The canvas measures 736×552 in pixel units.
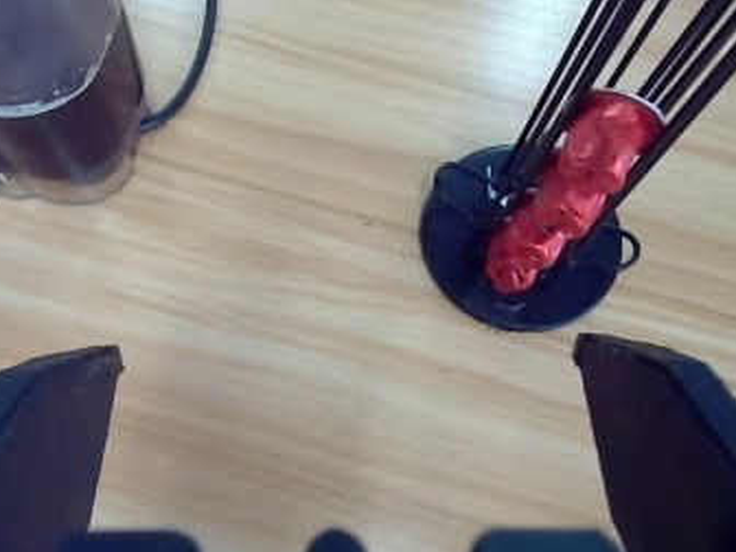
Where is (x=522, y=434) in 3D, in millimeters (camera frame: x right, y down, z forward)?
(80, 82, 332)

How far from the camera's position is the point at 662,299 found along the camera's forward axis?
0.372 m

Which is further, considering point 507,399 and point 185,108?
point 185,108

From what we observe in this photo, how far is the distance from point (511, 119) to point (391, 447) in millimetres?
209

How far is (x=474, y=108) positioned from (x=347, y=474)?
228 millimetres

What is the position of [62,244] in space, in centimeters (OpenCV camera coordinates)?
(-16.2, -1.7, 34.5)

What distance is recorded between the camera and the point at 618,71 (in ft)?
0.944

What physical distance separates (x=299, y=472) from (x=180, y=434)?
62 millimetres

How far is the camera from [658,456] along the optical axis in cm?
10.0

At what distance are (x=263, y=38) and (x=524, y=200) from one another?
7.92 inches

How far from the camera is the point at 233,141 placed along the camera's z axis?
38.1cm

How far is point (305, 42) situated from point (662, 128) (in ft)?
0.775

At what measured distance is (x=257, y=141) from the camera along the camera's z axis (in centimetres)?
38.2

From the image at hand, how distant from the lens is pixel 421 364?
34.1 centimetres

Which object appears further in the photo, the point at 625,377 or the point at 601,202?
the point at 601,202

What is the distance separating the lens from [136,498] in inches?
11.72

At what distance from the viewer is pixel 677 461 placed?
0.310 ft

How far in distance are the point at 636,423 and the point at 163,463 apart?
0.254 metres

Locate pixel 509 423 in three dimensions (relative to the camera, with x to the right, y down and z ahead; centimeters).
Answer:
(7.3, 7.6, 33.4)

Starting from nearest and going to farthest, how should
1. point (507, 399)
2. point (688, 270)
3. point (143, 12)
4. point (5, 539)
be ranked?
point (5, 539) < point (507, 399) < point (688, 270) < point (143, 12)

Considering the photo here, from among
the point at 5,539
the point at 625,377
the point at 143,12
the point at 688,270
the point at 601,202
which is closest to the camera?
the point at 5,539

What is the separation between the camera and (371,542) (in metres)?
0.301

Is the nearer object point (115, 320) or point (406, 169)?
point (115, 320)
